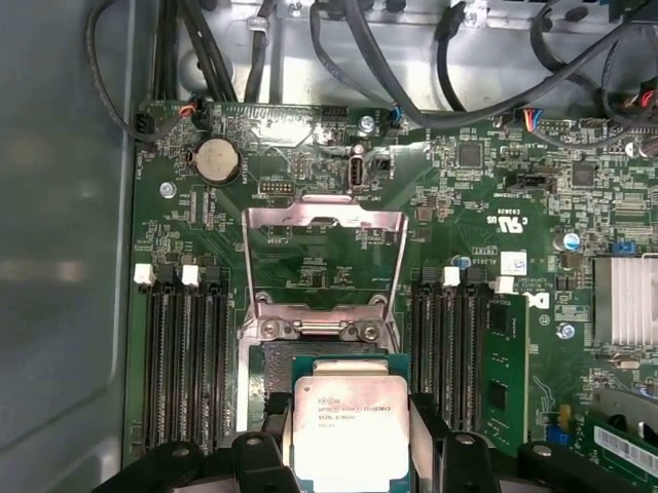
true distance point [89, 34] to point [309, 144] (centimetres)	10
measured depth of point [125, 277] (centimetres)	19
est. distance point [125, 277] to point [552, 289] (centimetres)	20
